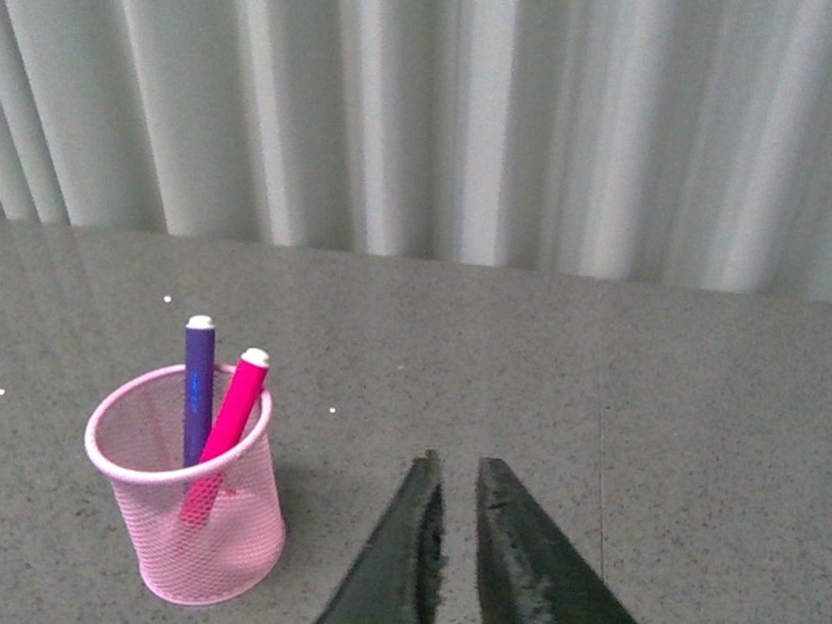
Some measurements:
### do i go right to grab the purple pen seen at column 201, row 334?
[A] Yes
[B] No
[B]

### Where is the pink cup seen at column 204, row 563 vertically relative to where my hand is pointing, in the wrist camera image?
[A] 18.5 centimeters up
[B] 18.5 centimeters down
[B]

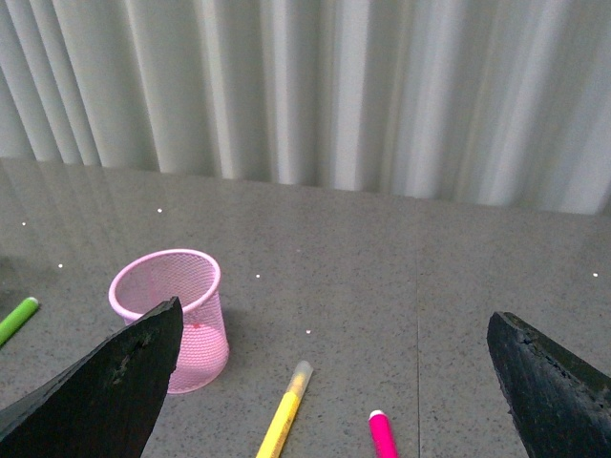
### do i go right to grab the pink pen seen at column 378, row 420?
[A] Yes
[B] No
[A]

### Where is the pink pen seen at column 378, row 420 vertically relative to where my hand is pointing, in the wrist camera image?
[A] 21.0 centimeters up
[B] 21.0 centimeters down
[B]

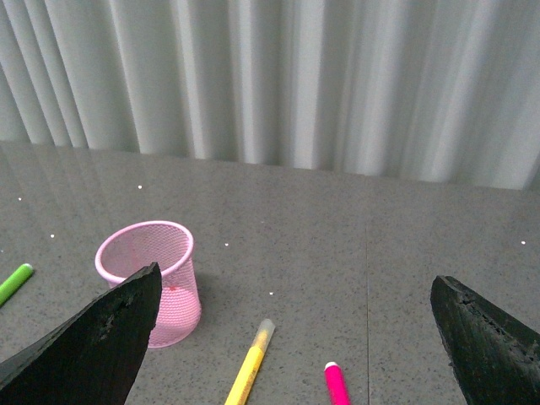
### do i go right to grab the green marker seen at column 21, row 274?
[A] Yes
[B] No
[B]

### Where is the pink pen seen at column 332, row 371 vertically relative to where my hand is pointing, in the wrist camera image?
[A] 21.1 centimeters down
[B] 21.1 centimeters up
[A]

